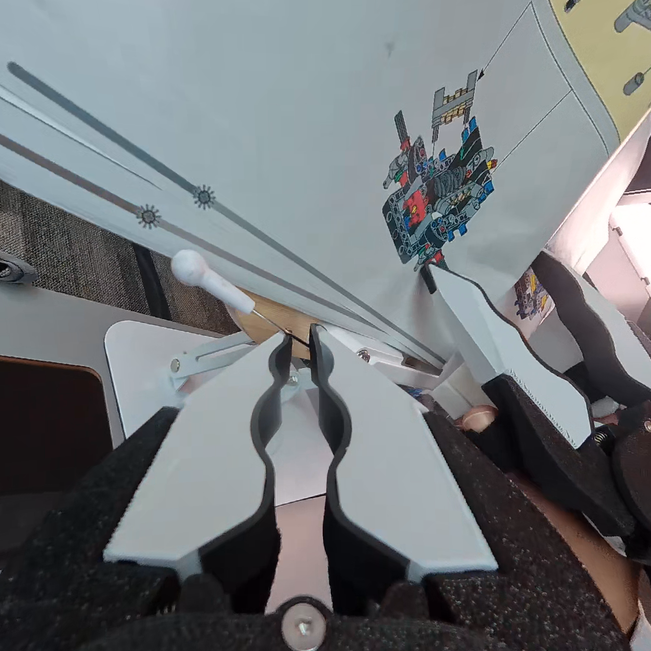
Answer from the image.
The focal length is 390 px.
**Question:** Please report the distance between the lens and point (209,485). Report lengths in m. A rough figure will do.
**Answer:** 0.07

**Question:** nearer the camera? point (319,154) or the white stand at (146,351)
**Answer:** point (319,154)

**Question:** need distance point (321,189) to the instruction booklet at (238,57)
Report lengths in m. A rough figure will do.
**Answer:** 0.04

**Question:** What distance is point (211,90) from the camera at (m)? A rough figure will do.
**Answer:** 0.11

